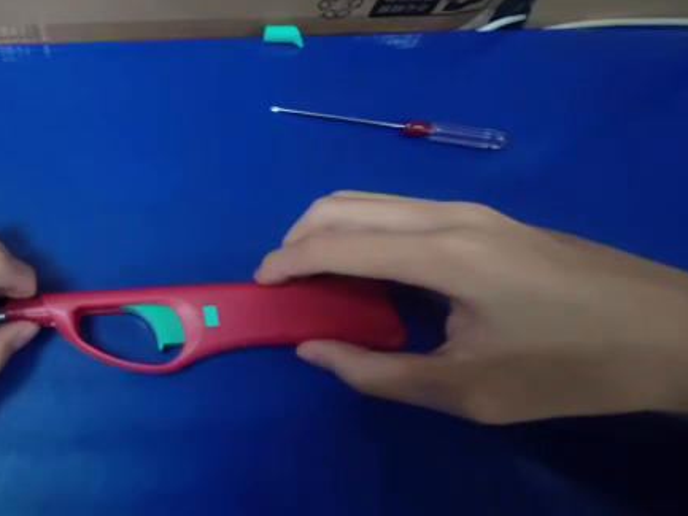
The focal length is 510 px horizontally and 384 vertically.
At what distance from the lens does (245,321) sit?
0.693 feet

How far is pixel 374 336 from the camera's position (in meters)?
0.233

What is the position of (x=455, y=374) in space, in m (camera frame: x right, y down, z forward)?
(0.028, 0.041, 0.189)

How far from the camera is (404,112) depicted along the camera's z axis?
44.0 centimetres

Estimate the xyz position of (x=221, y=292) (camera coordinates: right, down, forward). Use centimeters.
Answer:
(-4.6, 2.0, 21.1)

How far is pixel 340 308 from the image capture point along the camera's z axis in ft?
0.753

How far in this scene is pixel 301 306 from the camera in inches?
8.77

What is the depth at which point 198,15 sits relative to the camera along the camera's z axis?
299 mm

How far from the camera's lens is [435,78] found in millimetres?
432

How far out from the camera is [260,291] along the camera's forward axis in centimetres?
21.7

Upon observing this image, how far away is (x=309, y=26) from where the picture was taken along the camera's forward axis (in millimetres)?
344
